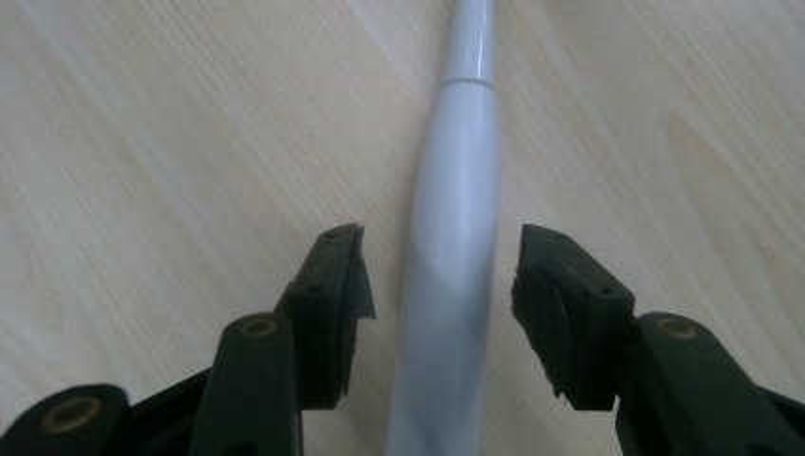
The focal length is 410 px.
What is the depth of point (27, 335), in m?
0.124
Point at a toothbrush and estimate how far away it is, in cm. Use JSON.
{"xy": [437, 394], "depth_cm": 10.7}
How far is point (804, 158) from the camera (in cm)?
14.2
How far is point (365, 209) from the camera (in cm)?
13.2
